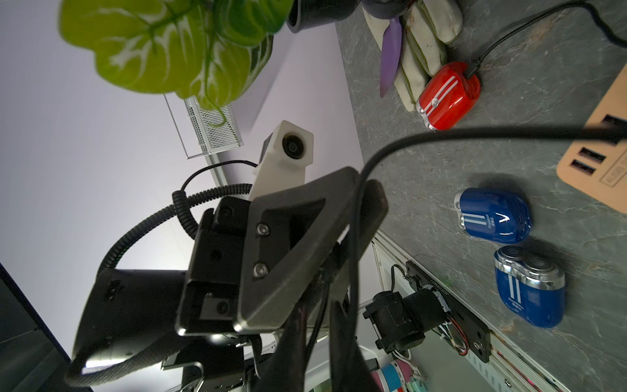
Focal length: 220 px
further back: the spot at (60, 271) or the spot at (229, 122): spot at (60, 271)
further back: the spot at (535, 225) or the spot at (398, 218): spot at (398, 218)
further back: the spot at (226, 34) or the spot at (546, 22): spot at (546, 22)
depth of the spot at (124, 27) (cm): 7.1
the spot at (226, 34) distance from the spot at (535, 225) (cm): 30.5
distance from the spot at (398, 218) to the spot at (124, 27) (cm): 51.1
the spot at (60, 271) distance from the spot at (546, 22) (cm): 97.3
